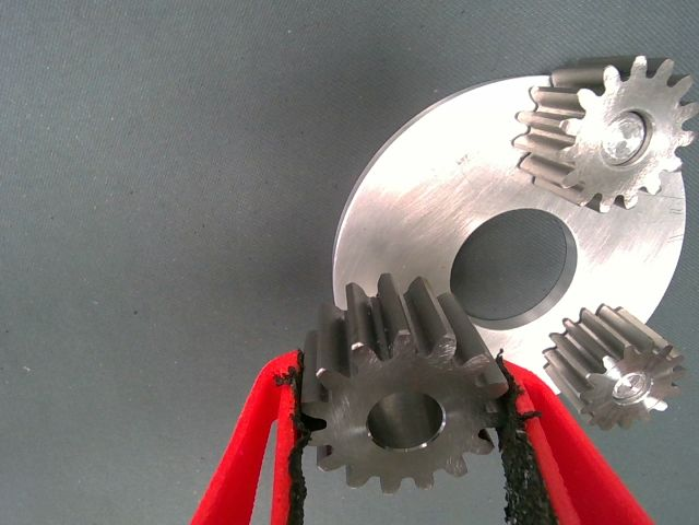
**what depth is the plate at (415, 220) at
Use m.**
0.147

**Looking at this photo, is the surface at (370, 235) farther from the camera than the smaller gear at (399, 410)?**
Yes

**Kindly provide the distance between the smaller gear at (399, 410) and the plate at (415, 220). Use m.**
0.075

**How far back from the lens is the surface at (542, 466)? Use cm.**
7.0

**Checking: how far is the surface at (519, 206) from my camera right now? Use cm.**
14.9

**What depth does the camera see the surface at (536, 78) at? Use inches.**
5.1

